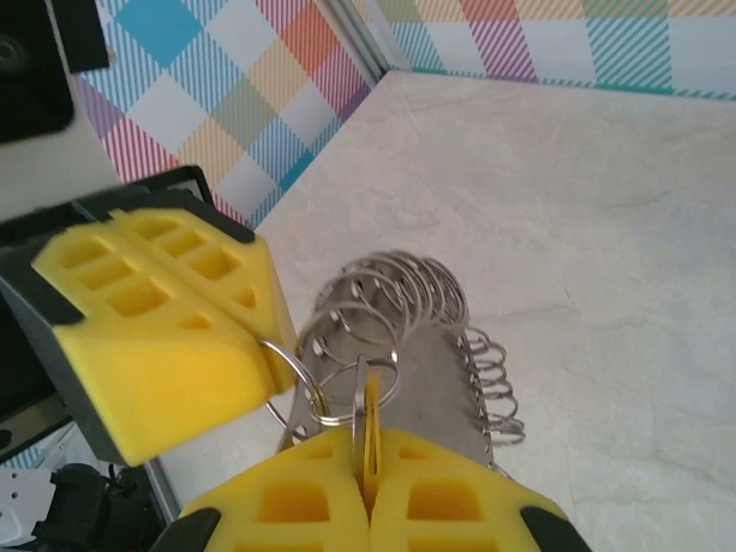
**Am I right that the point at column 552, row 102 is closer to the camera than the point at column 342, row 196, or not? True or false?**
True

**what depth is the point at column 165, row 375 at**
87 mm

**Say how much deeper the point at column 459, row 83 sits than the point at column 717, row 363.**
357 mm

**What's the depth to the point at column 295, row 95?**
826 mm

